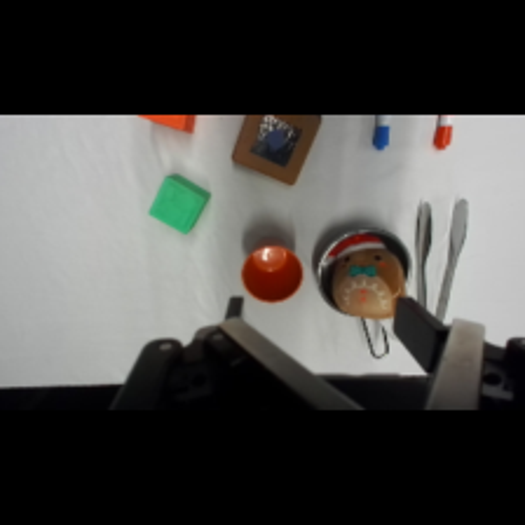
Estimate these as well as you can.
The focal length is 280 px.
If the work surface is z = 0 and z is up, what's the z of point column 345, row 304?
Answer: 0.074 meters
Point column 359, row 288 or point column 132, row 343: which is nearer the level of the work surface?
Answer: Point column 132, row 343
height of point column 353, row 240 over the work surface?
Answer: 0.042 meters
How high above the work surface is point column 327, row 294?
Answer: 0.034 meters
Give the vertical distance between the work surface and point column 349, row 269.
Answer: 0.064 meters
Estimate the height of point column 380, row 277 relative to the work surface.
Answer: 0.085 meters
